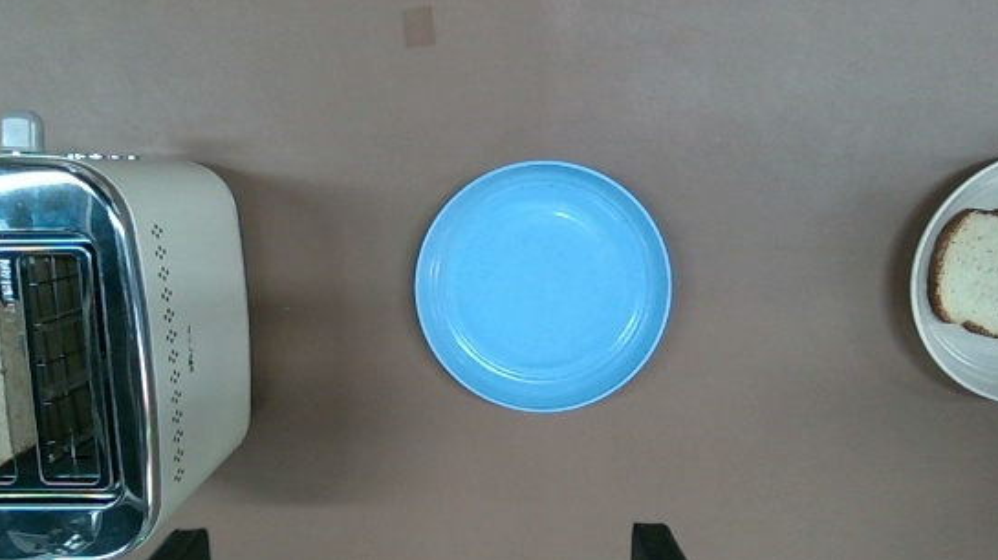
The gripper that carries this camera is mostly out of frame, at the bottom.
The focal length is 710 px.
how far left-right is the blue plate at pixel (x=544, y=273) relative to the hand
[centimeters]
7cm to the right
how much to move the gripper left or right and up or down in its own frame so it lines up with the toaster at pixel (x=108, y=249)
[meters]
0.20m to the left, then 0.05m up
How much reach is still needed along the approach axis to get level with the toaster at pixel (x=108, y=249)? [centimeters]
24cm
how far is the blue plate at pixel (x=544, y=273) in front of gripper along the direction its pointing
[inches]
16in
